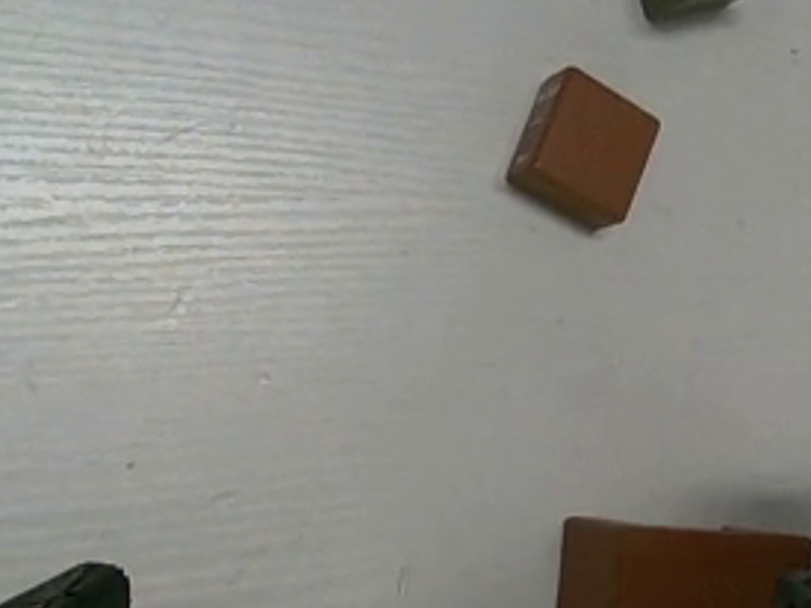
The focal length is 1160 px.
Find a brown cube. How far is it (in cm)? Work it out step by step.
Position in the image: (588, 143)
Opposite edges: (556, 208), (614, 91)
Apparent size = sqrt((614 - 556)^2 + (208 - 91)^2) = 131 px
Physical size ≈ 3.2 cm
Depth = focal length * physical size / apparent size = 1160 * 3.2 / 131 = 28.3 cm
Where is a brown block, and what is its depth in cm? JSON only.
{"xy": [641, 585], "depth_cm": 28.1}
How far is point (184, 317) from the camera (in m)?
0.263
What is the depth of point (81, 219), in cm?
25.2
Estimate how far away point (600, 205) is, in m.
0.293
